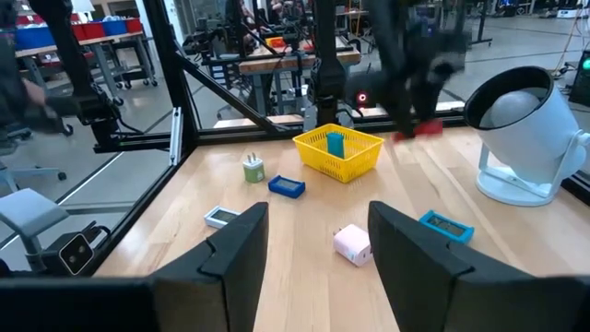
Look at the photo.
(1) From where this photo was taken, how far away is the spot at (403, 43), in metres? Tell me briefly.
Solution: In this image, the depth of the spot at (403, 43) is roughly 0.376 metres.
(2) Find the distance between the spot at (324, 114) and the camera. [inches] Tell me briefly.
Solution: The spot at (324, 114) lies at roughly 28.7 inches from the camera.
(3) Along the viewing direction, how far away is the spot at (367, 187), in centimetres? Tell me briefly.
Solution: The spot at (367, 187) has a depth from the camera of 54.1 centimetres.
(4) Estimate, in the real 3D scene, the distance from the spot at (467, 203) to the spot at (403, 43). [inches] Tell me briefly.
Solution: The distance separating the spot at (467, 203) and the spot at (403, 43) is roughly 10.6 inches.
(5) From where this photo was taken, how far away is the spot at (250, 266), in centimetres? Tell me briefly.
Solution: Seen from the camera, the spot at (250, 266) lies at a depth of 7.7 centimetres.
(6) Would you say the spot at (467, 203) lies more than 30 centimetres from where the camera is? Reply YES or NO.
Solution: YES.
